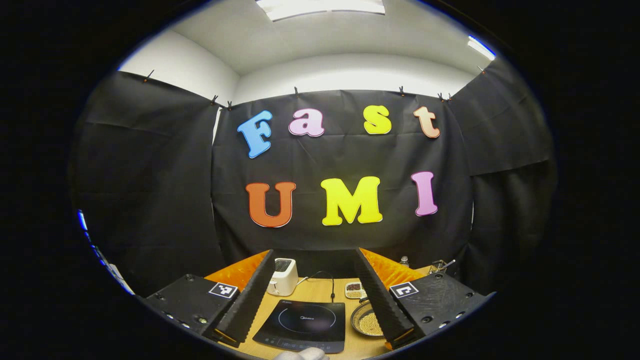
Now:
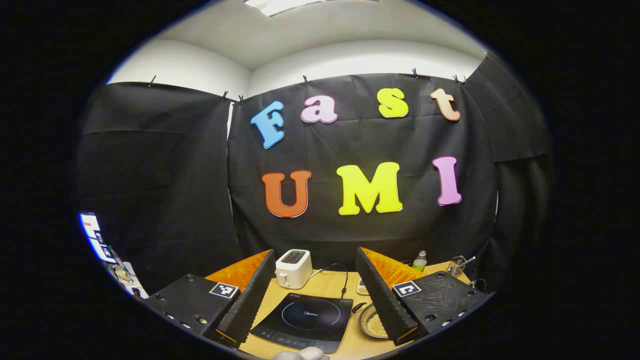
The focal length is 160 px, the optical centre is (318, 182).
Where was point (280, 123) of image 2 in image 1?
[267, 133]
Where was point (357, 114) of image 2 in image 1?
[343, 130]
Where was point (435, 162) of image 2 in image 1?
[413, 176]
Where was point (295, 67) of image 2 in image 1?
[285, 77]
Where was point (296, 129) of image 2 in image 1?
[283, 141]
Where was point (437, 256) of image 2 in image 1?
[417, 261]
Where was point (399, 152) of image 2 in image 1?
[380, 167]
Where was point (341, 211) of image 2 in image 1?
[324, 221]
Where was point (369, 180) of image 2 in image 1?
[351, 193]
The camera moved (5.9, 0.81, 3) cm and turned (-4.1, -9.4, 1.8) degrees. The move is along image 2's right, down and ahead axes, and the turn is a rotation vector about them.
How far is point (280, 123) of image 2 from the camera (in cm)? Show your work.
In image 1: (267, 133)
Lens distortion: too large to triangulate
Estimated depth ≈ 91.3 cm
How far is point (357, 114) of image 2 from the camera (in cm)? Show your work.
In image 1: (343, 130)
Lens distortion: too large to triangulate
Estimated depth ≈ 79.7 cm
